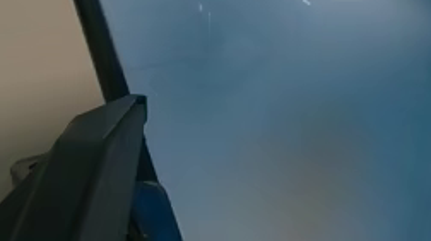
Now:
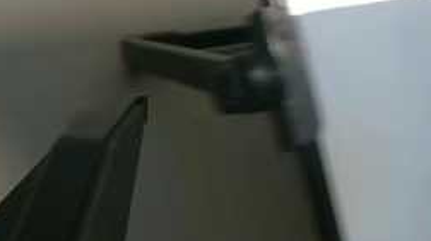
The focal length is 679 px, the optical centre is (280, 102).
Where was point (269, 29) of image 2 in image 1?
moved
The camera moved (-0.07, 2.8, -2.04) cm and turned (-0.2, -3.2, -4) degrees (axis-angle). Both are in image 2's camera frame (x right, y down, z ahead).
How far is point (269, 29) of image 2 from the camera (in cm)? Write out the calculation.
Same point in image 1: it moved, so can't triangulate
Depth ≈ 13.3 cm
